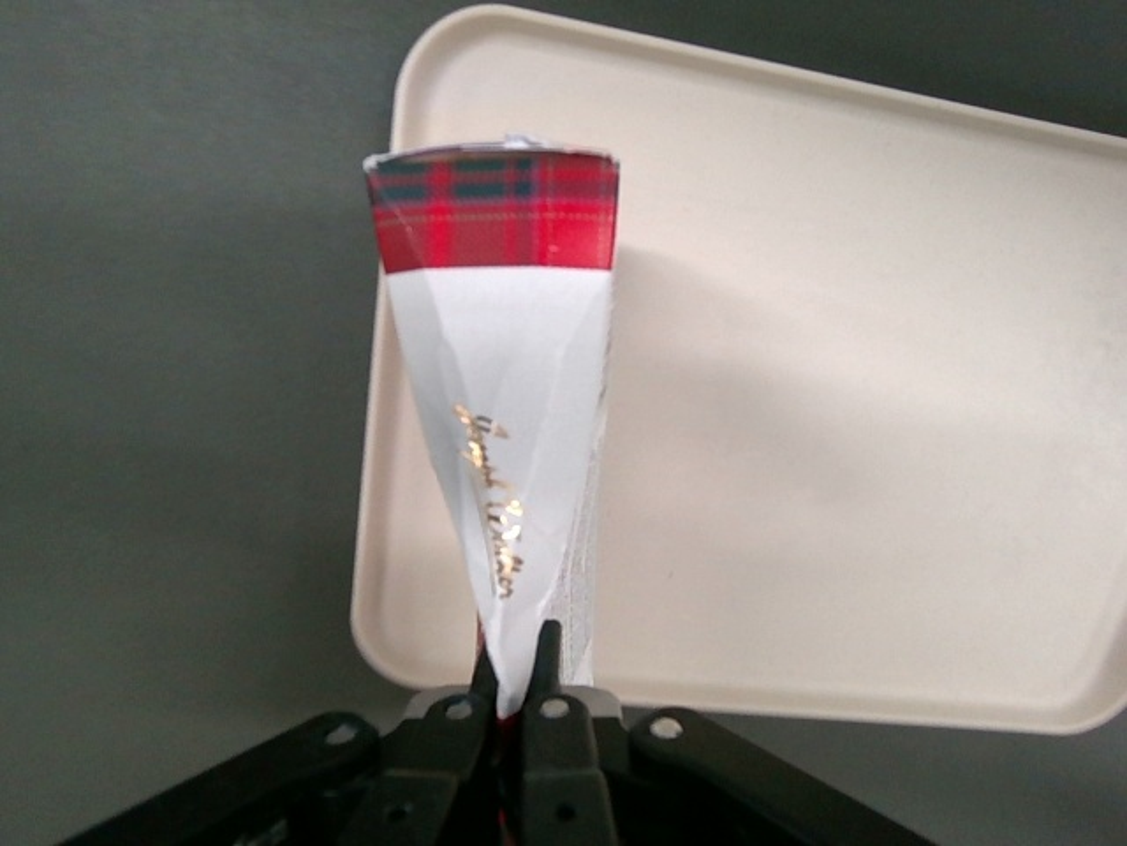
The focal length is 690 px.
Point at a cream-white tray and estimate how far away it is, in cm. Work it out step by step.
Location: (847, 388)
Endpoints: (739, 711), (783, 67)
Size in pixels = sqrt((783 - 739)^2 + (711 - 67)^2) = 646 px
Physical size ≈ 27.5 cm
Depth = focal length * physical size / size in pixels = 690 * 27.5 / 646 = 29.4 cm
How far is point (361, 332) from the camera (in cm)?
26.1
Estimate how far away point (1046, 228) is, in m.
0.279
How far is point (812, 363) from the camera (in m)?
0.285
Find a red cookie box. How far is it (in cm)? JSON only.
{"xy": [504, 351], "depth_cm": 12.7}
